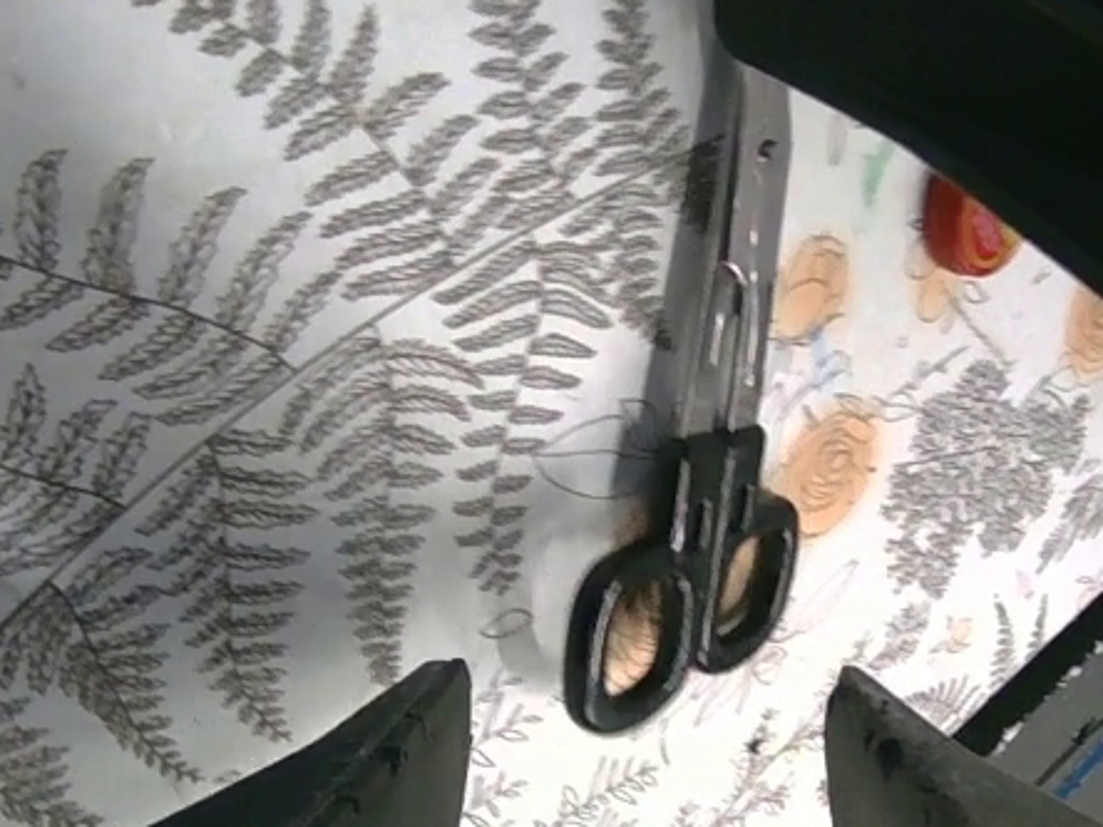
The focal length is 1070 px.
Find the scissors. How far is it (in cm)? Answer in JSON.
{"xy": [714, 564], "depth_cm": 18.5}
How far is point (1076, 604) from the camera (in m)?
0.33
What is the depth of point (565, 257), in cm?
14.8
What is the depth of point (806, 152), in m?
0.17
